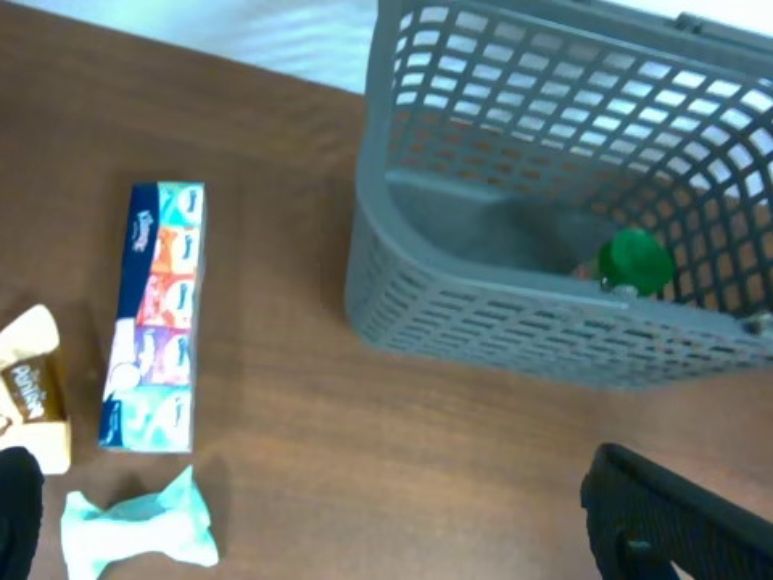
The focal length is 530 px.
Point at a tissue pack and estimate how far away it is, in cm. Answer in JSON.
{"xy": [152, 363], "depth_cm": 46.3}
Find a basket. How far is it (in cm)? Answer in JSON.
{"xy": [578, 120], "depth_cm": 55.3}
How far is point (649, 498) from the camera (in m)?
0.075
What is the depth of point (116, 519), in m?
0.419
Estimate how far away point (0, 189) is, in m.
0.565
